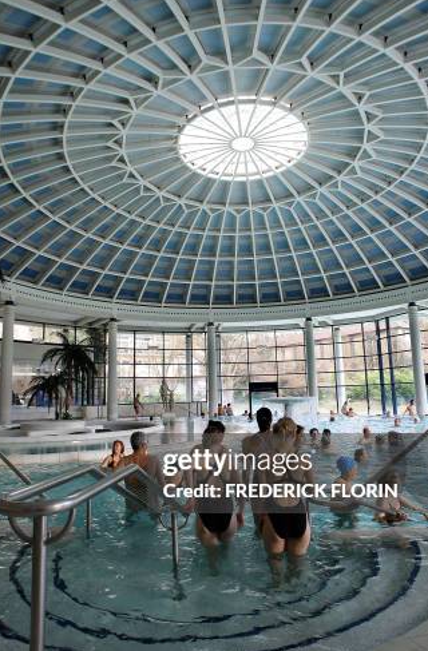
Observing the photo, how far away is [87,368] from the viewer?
2419cm

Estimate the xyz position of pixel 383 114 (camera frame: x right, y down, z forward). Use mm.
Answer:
(6288, -7844, 16449)

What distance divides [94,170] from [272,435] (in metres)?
17.4

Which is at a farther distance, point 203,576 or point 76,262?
point 76,262

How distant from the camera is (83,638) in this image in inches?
139

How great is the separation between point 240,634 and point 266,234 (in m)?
26.2

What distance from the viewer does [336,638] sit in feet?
11.1

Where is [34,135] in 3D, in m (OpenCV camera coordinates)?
(-6.52, -6.88, 16.02)

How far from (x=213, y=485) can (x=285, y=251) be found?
25630 millimetres

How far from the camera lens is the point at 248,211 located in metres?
25.8

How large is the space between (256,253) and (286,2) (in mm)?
18187

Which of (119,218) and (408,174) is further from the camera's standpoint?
(119,218)

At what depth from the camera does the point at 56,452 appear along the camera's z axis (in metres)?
15.1

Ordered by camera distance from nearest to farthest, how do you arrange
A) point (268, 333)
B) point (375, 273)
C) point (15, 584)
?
point (15, 584) < point (375, 273) < point (268, 333)

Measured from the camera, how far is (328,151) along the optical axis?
19.5m

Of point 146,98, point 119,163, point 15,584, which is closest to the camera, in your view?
point 15,584

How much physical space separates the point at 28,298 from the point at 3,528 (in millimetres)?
22989

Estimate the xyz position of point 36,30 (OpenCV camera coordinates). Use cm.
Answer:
(-470, -783, 1180)

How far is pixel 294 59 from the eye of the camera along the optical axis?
546 inches

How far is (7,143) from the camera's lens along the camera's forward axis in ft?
52.9

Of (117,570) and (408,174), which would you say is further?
(408,174)

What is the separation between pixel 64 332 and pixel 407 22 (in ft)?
94.9

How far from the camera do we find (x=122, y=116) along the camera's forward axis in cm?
1609
